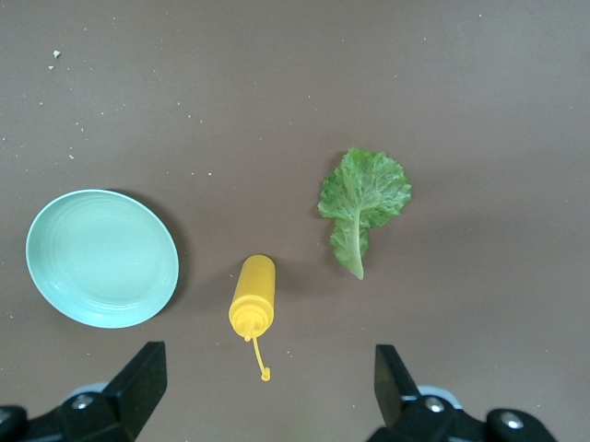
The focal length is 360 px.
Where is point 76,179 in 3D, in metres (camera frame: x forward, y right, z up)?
(0.466, -0.291, 0.058)

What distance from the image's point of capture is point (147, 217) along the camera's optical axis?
1.554 ft

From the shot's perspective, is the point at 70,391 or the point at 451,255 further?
the point at 70,391

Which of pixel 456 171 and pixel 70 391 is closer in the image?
pixel 456 171

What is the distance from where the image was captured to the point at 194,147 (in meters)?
0.46

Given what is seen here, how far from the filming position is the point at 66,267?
49.1 centimetres

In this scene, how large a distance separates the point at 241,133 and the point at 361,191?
0.17 metres

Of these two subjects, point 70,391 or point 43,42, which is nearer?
point 43,42

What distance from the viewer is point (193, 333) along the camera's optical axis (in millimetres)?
535

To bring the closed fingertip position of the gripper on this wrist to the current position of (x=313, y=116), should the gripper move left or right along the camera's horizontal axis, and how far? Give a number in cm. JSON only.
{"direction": "right", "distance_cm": 3.2}

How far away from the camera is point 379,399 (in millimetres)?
141

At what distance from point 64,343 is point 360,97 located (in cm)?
55.6

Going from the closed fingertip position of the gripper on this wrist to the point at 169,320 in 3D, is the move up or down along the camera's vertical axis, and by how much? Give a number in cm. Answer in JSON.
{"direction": "down", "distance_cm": 8.6}

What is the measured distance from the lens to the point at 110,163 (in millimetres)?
463

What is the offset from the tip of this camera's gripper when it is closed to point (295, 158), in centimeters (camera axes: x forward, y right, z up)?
(30.9, 0.8, 14.4)

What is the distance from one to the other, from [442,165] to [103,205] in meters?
0.46

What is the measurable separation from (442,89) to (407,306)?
309 millimetres

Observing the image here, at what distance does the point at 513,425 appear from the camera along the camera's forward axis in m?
0.09

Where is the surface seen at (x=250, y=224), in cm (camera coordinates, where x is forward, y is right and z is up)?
(49.3, -6.5, -0.2)

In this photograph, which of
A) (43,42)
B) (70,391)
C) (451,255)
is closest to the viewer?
(43,42)

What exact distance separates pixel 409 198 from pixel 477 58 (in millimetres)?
195

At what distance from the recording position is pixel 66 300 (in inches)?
19.40

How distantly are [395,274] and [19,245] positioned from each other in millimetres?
529

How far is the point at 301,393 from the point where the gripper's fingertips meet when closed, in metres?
0.46

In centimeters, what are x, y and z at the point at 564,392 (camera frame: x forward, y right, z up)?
(59.2, 44.7, -28.5)

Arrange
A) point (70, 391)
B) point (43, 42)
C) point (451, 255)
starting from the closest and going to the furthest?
1. point (43, 42)
2. point (451, 255)
3. point (70, 391)

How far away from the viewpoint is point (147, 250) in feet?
1.61
